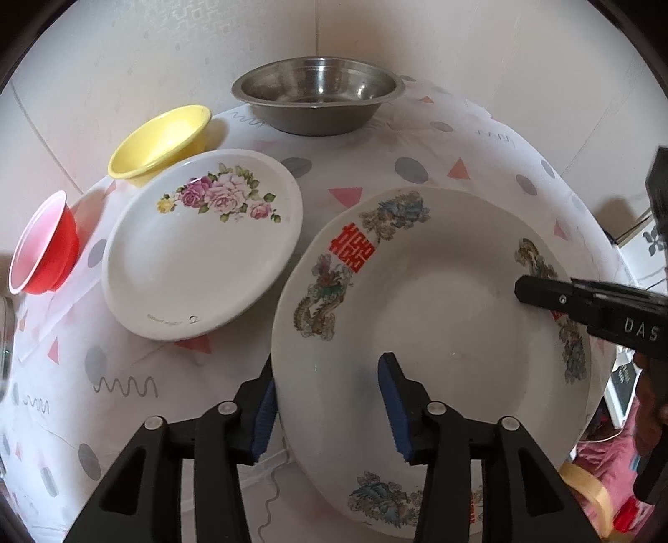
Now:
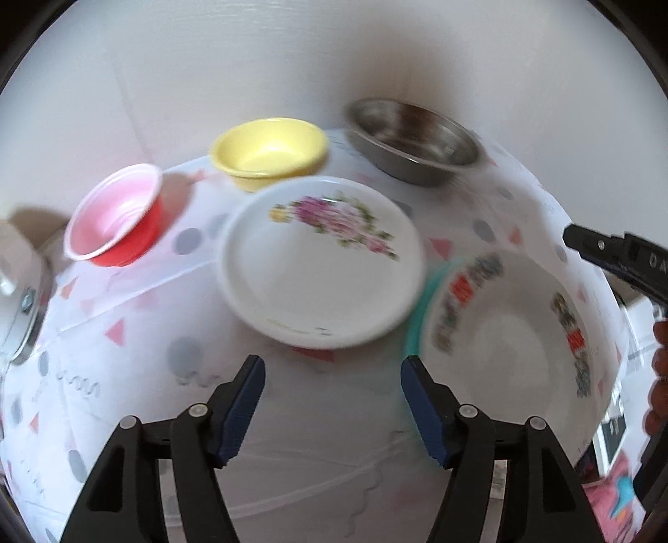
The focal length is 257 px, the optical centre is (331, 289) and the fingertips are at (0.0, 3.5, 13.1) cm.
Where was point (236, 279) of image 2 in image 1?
[121, 281]
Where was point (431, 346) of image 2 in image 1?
[291, 330]
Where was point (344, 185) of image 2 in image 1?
[226, 155]
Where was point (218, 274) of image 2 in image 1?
[103, 280]
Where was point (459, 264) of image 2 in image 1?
[349, 213]
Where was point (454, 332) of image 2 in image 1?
[338, 304]
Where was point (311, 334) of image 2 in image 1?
[181, 324]
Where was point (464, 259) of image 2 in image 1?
[360, 206]
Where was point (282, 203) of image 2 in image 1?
[169, 192]
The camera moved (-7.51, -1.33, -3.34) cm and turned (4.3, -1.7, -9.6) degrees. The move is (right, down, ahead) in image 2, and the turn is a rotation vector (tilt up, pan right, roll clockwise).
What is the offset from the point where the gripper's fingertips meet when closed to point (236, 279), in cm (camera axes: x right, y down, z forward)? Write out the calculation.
In image 1: (121, 281)
Lens distortion: too large to triangulate
Depth by eye ≈ 17.5 cm
Right of the camera ≈ -6.8 cm
Down from the camera ≈ -0.7 cm
Offset = (right, down, depth) - fingertips = (-6.8, -0.7, 17.5) - (0.0, 3.5, 13.1) = (-6.8, -4.2, 4.4) cm
Between the fingers? no
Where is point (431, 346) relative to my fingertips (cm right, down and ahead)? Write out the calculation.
In image 1: (291, 330)
Lens distortion: small
With the camera's turn undone = (291, 330) rotated by (-4.3, 1.7, 9.6) degrees = (290, 343)
Disparity in x = 290 - 431 = -141 px
Pixels from centre = 290 - 331 = -41 px
Depth = (focal length * move right - pixels from centre * move ahead) / disparity = (257 * (-7.51) - (-41) * (-3.34)) / (-141) = (-1930.07 - 136.94) / (-141) = -2067.01 / (-141) = 14.7 cm
Right of the camera ≈ 6.1 cm
Down from the camera ≈ 3.5 cm
Offset = (right, down, depth) - fingertips = (6.1, 3.5, 14.7) - (0.0, 3.5, 13.1) = (6.1, 0.0, 1.6) cm
Between the fingers? no
